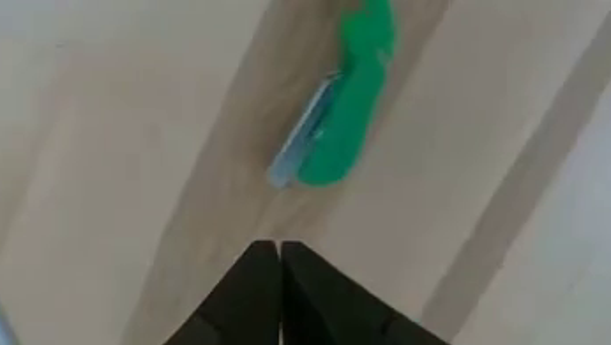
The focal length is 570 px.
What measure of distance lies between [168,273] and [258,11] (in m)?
0.09

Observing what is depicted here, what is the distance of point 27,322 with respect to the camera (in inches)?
6.98

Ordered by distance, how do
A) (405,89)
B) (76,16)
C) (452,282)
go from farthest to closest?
(452,282) > (405,89) > (76,16)

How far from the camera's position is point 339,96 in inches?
6.49

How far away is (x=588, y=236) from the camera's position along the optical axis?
19.9 cm

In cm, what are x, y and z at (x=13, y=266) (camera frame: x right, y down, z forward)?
(-9.2, 3.0, 17.0)

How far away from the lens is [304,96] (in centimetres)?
16.8

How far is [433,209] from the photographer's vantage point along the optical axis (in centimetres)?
18.7

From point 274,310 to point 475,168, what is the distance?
4.87 inches

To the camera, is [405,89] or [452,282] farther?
[452,282]

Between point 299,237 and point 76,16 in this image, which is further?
point 299,237

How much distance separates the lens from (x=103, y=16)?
0.15 meters

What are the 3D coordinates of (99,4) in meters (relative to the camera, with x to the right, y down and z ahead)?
(-0.056, -0.046, 0.150)

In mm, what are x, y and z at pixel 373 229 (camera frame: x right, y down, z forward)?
(21, 18, 186)

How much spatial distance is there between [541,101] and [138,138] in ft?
0.40

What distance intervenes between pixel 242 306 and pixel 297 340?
16mm

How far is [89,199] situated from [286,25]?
0.256 ft

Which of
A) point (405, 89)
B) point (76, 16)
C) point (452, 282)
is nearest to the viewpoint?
point (76, 16)

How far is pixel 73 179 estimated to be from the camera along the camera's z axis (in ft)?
0.54

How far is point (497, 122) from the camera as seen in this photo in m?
0.18

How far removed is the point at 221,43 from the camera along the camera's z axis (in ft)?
0.52

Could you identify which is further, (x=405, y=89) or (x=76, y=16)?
(x=405, y=89)

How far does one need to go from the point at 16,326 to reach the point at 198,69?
0.10m
